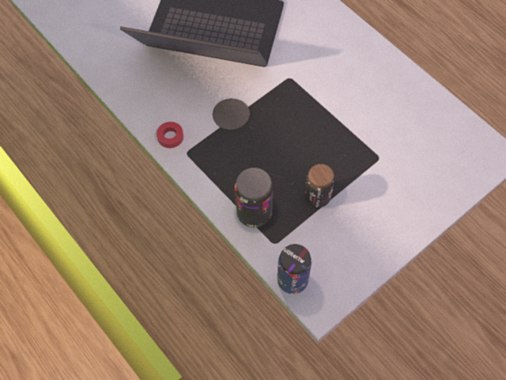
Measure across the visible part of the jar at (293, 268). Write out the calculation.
Real size ≈ 6.6 cm
Edges: (277, 267), (310, 269)
Size in the image = √((310 - 277)² + (269 - 267)²) = 33 px
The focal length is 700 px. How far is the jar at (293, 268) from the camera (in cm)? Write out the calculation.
Distance from the camera = focal length · real size / size in the image = 700 · 6.6 / 33 = 140.0 cm
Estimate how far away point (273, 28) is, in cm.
185.9
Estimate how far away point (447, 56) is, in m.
2.695
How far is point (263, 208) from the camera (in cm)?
151.9
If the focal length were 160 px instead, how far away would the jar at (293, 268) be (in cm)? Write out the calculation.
Distance from the camera = focal length · real size / size in the image = 160 · 6.6 / 33 = 32.0 cm
